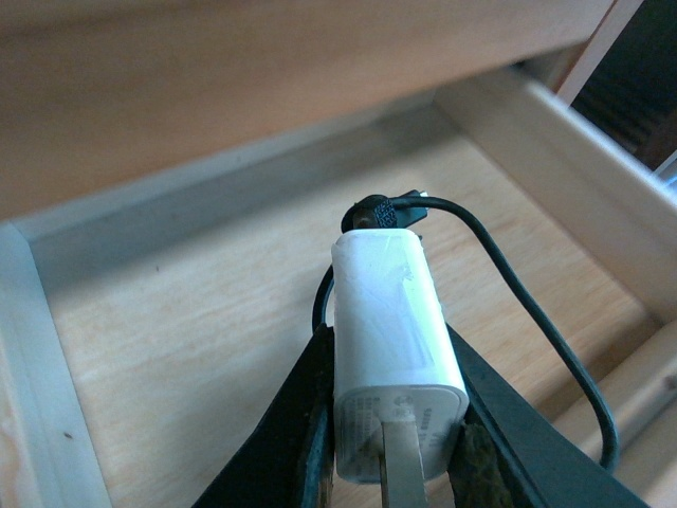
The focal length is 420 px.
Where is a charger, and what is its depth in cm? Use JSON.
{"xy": [400, 397], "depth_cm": 7.0}
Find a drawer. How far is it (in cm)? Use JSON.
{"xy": [159, 293], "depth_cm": 26.7}
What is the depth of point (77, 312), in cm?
25.2
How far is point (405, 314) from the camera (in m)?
0.080
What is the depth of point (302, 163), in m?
0.348
